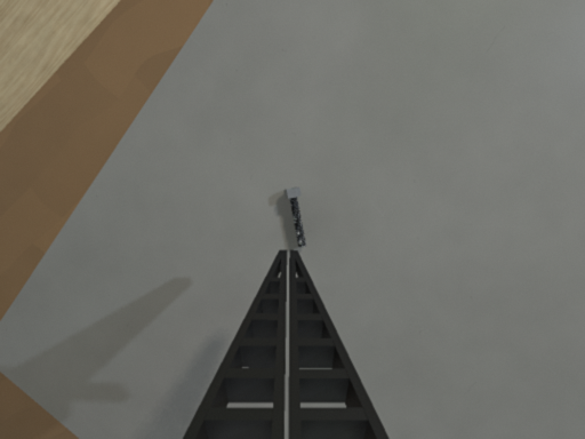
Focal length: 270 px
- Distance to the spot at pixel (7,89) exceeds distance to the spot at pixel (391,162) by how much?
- The spot at pixel (7,89) sits 26.9 inches further back.
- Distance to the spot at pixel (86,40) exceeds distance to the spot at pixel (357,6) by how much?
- The spot at pixel (86,40) sits 1.0 inches further back.
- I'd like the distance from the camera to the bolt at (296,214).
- The camera is 7.0 inches from the bolt at (296,214).
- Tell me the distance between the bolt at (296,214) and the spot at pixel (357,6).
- Just about 5.0 inches.
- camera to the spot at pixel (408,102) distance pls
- Close to 6.4 inches.
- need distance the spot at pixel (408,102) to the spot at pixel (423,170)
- About 1.7 inches.
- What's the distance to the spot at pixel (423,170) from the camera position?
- The depth is 6.6 inches.
